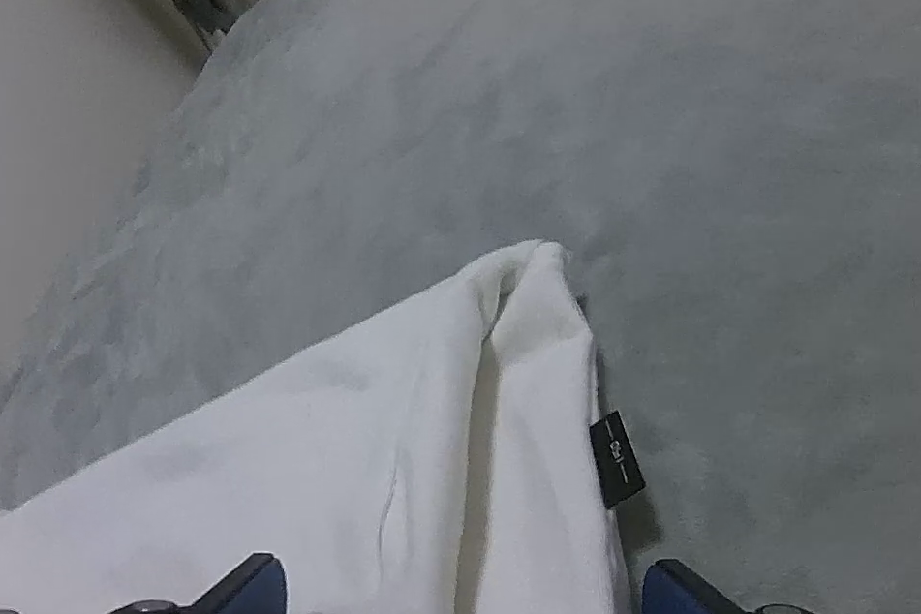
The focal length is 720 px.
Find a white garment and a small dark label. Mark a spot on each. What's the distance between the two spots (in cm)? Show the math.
White garment: pixel (414, 470), depth: about 15.7 cm
Small dark label: pixel (608, 439), depth: about 15.5 cm
Gap in the image plane: about 4.3 cm
Depth gap = 15.7 - 15.5 = 0.2 cm
Total distance = sqrt(gap in the image plane^2 + depth gap^2) = sqrt(4.3^2 + 0.2^2) = 4.3 cm
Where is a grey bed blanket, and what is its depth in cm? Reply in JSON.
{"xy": [861, 102], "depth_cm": 20.3}
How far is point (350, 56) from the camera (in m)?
0.608
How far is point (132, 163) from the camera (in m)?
1.806
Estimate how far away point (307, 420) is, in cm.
20.1
